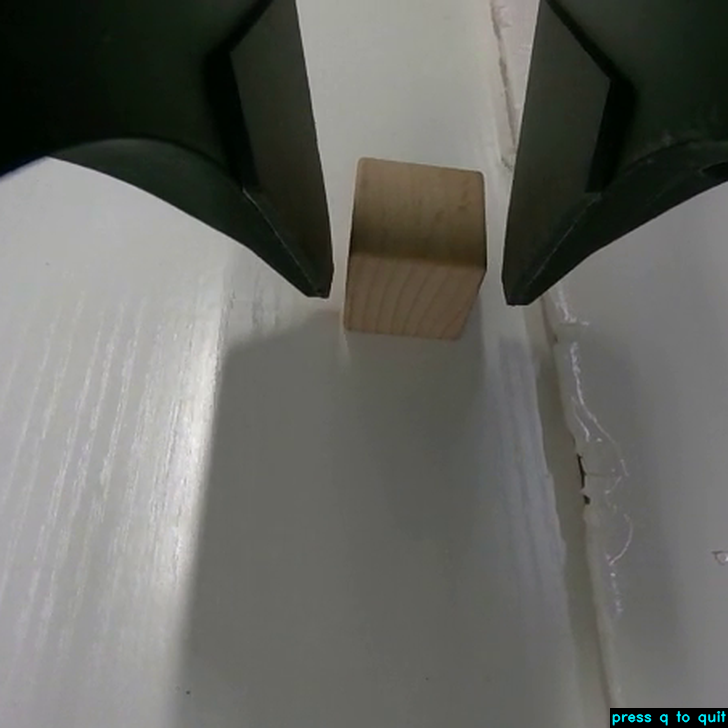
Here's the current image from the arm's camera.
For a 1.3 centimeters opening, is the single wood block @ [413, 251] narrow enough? no
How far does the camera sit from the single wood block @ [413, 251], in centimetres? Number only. 13.2
